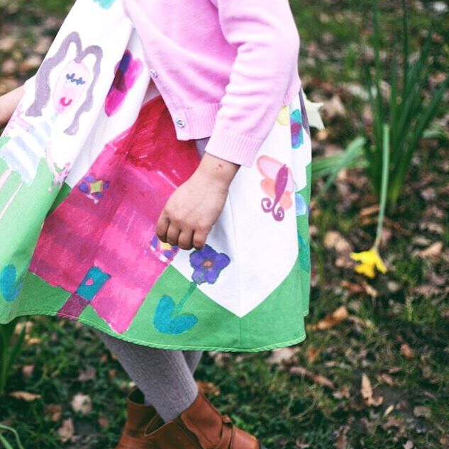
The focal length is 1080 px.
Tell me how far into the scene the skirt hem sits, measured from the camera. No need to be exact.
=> 111cm
